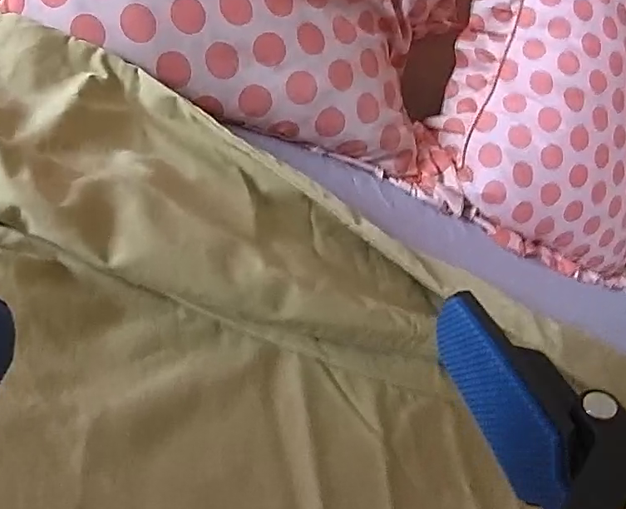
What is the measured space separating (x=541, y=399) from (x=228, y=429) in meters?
0.15

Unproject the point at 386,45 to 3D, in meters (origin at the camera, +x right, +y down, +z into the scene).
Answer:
(0.080, -0.209, 0.486)

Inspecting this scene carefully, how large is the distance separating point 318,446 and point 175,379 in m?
0.07

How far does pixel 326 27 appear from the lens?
41.3 cm

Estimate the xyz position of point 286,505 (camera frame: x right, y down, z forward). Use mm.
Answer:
(-7, 105, 194)

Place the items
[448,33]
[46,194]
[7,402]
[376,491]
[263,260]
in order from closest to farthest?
[7,402]
[46,194]
[376,491]
[263,260]
[448,33]

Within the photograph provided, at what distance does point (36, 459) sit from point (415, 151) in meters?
0.46

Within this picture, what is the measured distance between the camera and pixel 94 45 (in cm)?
32.5

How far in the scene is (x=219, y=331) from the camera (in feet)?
0.79

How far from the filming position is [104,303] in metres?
0.21

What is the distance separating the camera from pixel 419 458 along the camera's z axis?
0.25 metres

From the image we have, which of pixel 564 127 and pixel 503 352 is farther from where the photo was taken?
pixel 564 127

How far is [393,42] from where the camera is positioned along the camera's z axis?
1.656ft

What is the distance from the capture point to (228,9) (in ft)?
1.18

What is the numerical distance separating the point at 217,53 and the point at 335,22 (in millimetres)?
120

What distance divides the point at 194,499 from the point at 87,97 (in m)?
0.25

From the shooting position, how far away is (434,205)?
0.51m

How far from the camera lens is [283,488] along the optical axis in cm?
20.0

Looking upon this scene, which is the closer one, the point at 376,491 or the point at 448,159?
the point at 376,491

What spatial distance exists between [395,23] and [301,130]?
0.561ft

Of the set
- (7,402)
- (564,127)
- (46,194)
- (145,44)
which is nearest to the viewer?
(7,402)

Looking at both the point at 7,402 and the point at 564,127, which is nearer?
the point at 7,402

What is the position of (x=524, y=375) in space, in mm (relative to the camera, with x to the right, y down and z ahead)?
(39, 24, 88)
